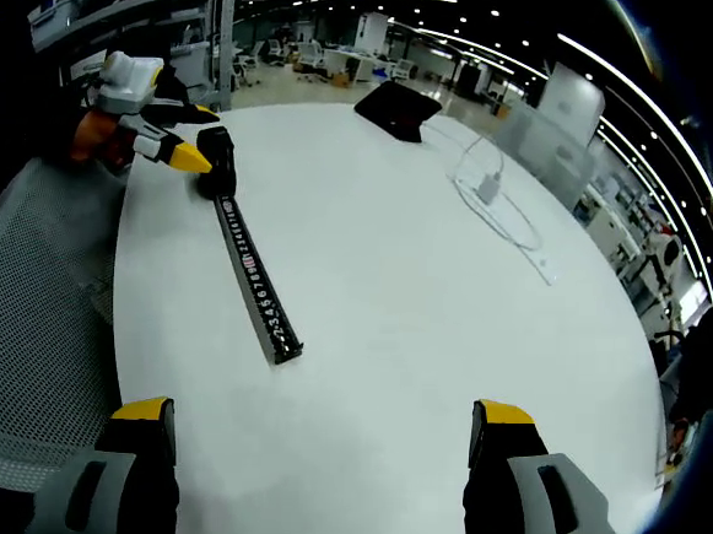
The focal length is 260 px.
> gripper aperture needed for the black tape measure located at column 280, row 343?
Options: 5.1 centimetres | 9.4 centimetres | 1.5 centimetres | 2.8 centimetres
2.8 centimetres
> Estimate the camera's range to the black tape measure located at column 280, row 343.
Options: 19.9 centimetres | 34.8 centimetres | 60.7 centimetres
19.9 centimetres
